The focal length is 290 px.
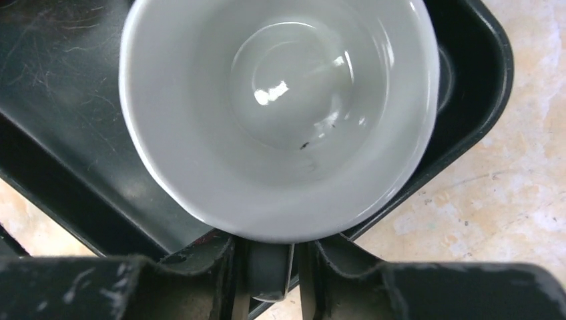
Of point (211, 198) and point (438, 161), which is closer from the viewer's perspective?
point (211, 198)

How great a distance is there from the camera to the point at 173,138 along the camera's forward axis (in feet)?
0.307

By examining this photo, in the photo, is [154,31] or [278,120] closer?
[154,31]

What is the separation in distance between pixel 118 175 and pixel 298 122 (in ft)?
0.427

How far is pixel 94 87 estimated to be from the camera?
173 mm

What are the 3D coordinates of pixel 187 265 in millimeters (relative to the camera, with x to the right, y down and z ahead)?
(-21, 23, 64)

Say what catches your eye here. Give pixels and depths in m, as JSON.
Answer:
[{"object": "white mug", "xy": [273, 113], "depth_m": 0.135}]

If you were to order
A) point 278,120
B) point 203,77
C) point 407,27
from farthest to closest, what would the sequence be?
point 278,120 → point 203,77 → point 407,27

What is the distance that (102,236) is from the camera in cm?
18.3

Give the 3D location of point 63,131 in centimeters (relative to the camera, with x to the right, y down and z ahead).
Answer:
(-14.1, -2.0, 18.4)

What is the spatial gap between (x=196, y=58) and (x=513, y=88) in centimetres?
16.2

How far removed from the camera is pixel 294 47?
0.427 ft

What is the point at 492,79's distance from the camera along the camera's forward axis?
0.440ft

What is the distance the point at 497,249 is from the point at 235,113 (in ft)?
0.591

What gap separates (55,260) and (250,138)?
4.10 inches

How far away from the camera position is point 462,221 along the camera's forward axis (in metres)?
0.176

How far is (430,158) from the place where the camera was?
147 millimetres

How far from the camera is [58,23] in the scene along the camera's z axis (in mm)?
165
